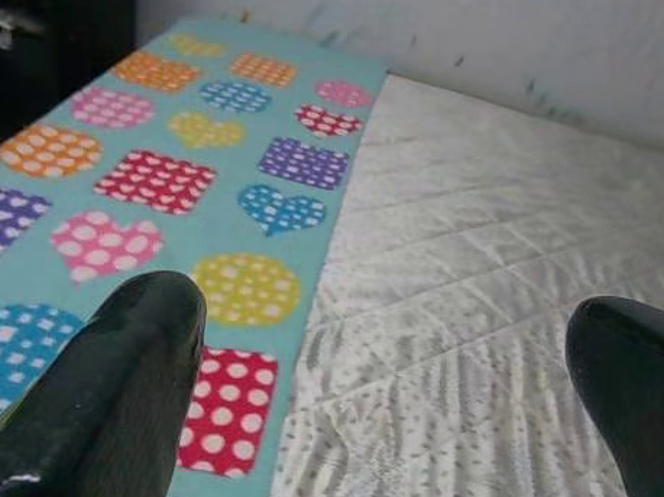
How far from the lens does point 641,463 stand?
0.261 ft

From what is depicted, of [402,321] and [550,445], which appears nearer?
[550,445]

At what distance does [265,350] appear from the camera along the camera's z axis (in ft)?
2.050

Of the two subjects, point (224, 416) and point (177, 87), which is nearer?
point (224, 416)

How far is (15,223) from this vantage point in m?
0.712

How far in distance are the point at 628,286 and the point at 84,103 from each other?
90.9 cm

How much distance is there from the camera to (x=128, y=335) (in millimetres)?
76

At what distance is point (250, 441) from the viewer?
528 mm

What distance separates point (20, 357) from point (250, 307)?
9.24 inches

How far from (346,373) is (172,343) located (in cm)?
55.3

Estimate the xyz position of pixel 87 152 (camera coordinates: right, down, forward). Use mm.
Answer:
(-351, -138, 869)

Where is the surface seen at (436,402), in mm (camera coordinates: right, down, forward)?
(111, 164, 612)

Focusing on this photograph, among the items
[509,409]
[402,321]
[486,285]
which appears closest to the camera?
[509,409]

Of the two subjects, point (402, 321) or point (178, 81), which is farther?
point (178, 81)

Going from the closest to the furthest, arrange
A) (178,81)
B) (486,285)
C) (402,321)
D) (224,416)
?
(224,416) < (402,321) < (486,285) < (178,81)

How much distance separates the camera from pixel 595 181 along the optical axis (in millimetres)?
1206

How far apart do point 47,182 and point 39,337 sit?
0.940 ft

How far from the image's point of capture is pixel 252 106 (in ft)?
3.629

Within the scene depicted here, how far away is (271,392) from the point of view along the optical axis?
1.901 feet

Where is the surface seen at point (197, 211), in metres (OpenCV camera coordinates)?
(-0.180, -0.049, 0.807)

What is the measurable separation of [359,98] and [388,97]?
93 millimetres

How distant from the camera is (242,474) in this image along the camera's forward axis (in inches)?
19.70

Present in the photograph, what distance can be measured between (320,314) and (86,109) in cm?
55.5
